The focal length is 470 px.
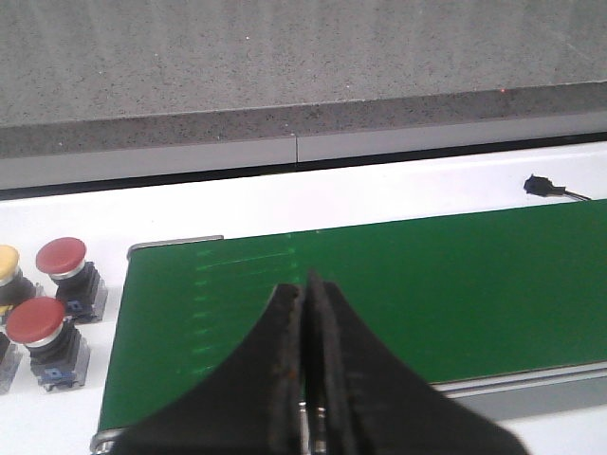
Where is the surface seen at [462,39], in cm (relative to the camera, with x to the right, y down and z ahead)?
(21.1, -22.6, 62.9)

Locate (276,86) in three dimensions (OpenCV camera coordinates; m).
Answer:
(-0.032, -0.141, 0.540)

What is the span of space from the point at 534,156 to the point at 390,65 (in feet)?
0.71

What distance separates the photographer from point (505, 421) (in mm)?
353

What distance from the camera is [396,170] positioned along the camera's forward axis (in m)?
0.58

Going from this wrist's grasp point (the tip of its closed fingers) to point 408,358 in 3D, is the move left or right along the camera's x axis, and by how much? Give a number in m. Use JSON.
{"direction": "right", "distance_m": 0.071}

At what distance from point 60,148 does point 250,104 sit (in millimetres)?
210

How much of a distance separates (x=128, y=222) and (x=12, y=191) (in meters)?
0.16

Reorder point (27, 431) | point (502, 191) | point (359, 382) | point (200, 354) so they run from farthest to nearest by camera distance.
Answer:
point (502, 191) → point (27, 431) → point (200, 354) → point (359, 382)

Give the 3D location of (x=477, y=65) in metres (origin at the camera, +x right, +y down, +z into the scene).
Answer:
(0.210, -0.173, 0.571)

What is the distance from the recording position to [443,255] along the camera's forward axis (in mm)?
384

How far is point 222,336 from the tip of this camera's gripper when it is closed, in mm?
230

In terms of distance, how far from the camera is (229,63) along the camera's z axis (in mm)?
583

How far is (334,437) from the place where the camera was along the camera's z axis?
62 millimetres

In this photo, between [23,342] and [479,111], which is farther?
[479,111]

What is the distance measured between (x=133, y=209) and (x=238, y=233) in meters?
0.13

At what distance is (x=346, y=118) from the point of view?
0.53m

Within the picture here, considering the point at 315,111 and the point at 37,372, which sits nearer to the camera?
the point at 37,372

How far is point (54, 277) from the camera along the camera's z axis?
380mm

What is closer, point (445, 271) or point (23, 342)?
point (23, 342)

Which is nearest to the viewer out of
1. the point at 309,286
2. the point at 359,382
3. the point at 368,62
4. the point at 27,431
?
the point at 359,382

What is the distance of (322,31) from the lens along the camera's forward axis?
652 millimetres

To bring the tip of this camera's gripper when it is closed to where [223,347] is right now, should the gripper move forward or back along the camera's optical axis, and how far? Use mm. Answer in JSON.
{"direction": "forward", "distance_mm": 208}

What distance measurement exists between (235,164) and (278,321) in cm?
49.1

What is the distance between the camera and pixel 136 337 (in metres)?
0.33

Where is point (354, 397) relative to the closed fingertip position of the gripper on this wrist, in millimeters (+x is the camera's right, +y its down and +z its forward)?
(7, -7, -52)

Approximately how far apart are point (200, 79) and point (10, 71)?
0.763 ft
